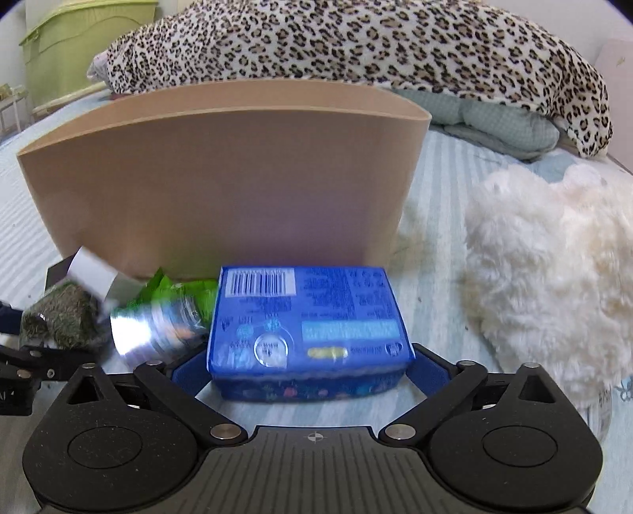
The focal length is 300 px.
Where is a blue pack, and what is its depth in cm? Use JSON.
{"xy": [293, 332], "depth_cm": 13.5}
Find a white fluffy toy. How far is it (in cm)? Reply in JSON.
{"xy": [548, 280], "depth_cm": 12.1}
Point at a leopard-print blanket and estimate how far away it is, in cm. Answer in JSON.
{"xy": [462, 49], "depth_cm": 39.9}
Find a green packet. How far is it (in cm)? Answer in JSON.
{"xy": [159, 288], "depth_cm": 17.4}
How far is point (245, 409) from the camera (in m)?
0.141
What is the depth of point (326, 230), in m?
0.167
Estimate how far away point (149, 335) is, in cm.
13.2
